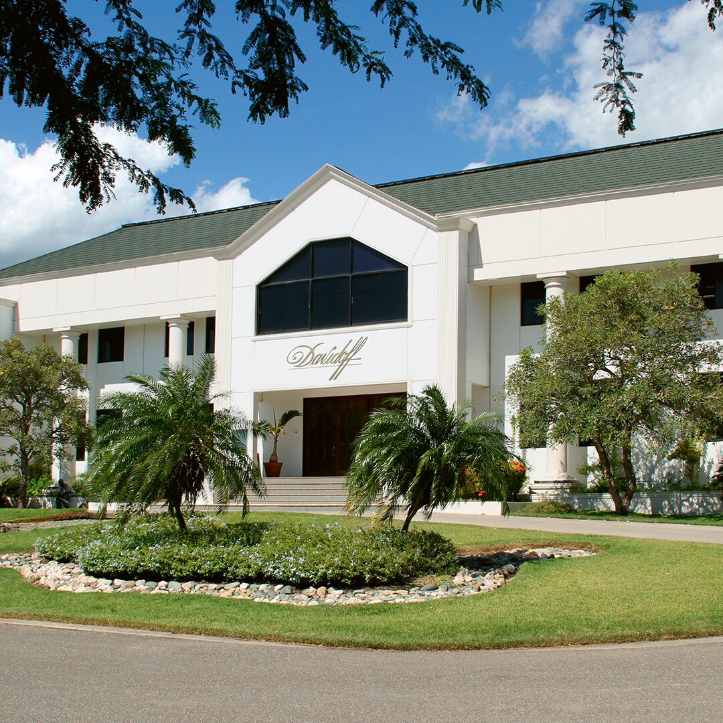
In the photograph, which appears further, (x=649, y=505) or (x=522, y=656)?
(x=649, y=505)

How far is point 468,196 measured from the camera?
96.0ft

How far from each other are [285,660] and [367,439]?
5604mm

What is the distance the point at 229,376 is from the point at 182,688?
21916mm

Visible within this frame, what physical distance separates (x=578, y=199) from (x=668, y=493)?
329 inches

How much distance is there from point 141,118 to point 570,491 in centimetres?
2012

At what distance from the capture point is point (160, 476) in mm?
13805

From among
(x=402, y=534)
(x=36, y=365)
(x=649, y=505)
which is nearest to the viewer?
(x=402, y=534)

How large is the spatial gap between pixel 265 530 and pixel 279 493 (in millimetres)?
12164

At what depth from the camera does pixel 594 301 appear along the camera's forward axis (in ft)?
69.8

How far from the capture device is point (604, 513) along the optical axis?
22156mm

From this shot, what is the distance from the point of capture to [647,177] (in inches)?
1011

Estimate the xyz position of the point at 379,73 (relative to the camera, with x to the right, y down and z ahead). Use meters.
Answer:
(0.13, -2.05, 6.43)

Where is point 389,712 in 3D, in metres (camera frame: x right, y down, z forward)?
(0.20, 2.55, 6.54)

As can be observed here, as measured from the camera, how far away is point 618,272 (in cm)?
2180

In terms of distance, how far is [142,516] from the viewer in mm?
16172

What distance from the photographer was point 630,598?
10.9 meters

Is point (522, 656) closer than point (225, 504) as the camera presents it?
Yes

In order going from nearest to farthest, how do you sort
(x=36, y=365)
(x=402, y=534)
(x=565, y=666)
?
(x=565, y=666) → (x=402, y=534) → (x=36, y=365)

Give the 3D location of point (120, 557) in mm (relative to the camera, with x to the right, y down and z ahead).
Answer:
(-3705, 3016, 13852)

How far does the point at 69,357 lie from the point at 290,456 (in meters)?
7.95

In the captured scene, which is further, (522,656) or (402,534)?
(402,534)

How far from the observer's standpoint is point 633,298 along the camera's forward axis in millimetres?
21125
